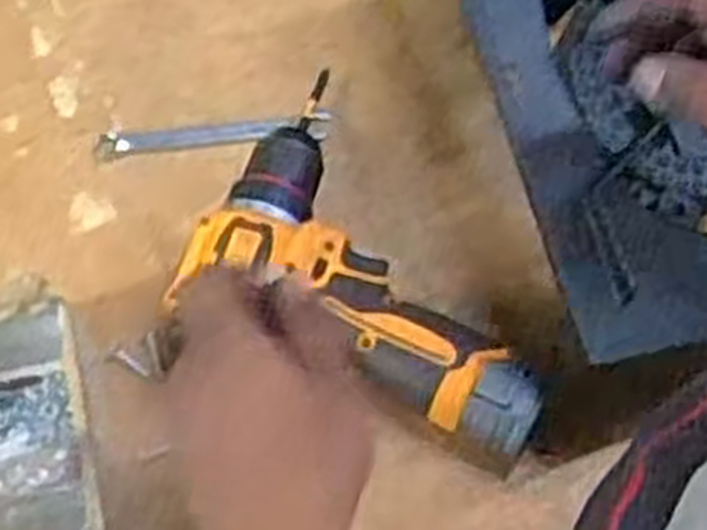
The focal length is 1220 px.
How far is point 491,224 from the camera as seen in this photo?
0.717 meters

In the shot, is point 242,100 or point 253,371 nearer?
point 253,371

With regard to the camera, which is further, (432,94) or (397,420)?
(432,94)

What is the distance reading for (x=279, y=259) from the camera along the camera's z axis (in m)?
0.659

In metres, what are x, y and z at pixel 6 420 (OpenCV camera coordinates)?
(-0.185, 0.083, 0.672)

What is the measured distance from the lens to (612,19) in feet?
2.045

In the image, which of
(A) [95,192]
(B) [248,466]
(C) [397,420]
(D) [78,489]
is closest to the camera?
(B) [248,466]

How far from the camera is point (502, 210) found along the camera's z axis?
2.363 feet

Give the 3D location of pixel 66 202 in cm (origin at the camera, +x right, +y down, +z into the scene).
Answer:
(-16.7, -3.7, 72.6)

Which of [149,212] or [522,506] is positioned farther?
[149,212]

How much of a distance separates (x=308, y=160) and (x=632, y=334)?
0.730ft

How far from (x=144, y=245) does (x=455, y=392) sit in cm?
21.2

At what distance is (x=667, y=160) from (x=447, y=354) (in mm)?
158

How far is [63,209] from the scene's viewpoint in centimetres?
72.5

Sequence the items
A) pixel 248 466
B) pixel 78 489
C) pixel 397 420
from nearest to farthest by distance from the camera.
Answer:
pixel 248 466
pixel 78 489
pixel 397 420

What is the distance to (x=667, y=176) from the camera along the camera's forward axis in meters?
0.642

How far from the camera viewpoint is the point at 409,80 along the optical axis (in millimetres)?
750

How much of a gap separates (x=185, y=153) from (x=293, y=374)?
299mm

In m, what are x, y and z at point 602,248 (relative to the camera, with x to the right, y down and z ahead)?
(0.118, -0.008, 0.571)

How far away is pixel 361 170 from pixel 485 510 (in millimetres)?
213

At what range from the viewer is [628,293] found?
0.560 meters

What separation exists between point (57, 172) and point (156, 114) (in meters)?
0.068

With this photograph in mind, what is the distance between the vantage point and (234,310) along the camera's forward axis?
478 mm
